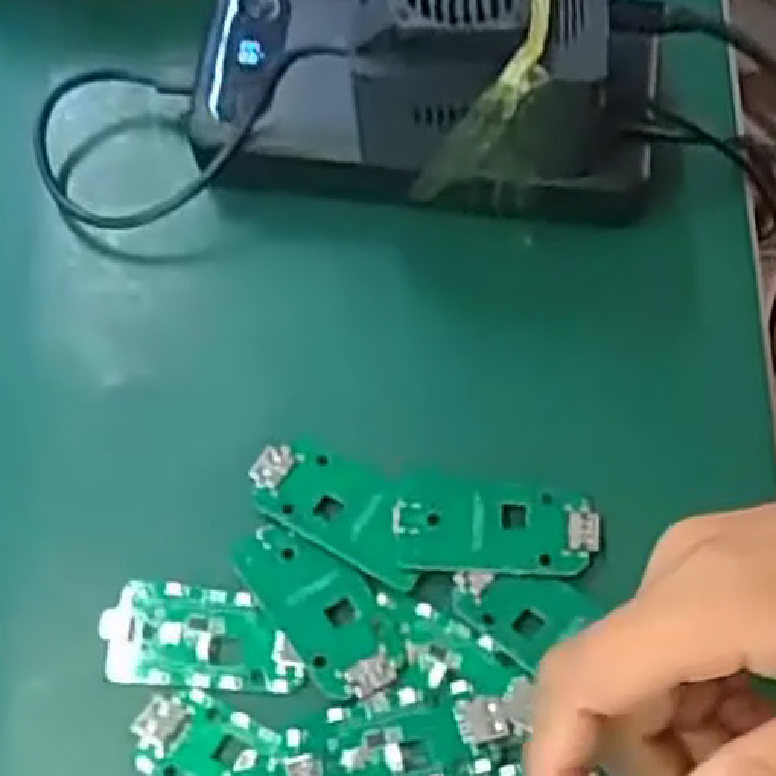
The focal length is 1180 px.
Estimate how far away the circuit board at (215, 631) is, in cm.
36.1
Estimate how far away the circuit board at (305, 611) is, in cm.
36.0
